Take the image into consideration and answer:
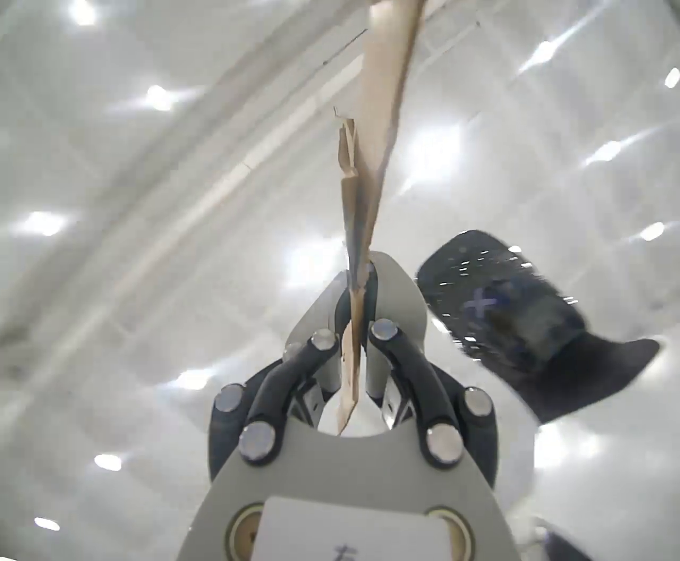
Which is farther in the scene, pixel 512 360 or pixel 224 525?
pixel 512 360

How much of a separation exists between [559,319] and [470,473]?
32.4cm

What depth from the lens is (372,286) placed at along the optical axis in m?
0.104

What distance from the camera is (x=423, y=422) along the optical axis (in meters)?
0.060

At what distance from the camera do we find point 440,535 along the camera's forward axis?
0.042 metres

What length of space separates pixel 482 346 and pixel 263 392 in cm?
33.2

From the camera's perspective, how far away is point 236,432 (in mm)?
62

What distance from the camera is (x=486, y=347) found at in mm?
322

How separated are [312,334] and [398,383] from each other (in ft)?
0.100

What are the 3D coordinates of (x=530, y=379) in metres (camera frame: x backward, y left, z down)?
(-0.292, -0.212, 0.135)

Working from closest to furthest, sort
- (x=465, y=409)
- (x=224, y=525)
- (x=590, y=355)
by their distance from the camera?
(x=224, y=525)
(x=465, y=409)
(x=590, y=355)

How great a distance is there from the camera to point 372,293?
0.102 metres

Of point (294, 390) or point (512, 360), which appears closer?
point (294, 390)

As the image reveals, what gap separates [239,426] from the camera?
0.208ft

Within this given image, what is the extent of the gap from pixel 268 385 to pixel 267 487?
23 mm

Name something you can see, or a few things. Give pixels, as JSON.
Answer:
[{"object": "flat carton", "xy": [375, 133]}]

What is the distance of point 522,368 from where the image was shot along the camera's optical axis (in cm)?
29.5

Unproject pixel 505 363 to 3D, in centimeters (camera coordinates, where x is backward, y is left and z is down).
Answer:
(-30.5, -18.9, 12.0)
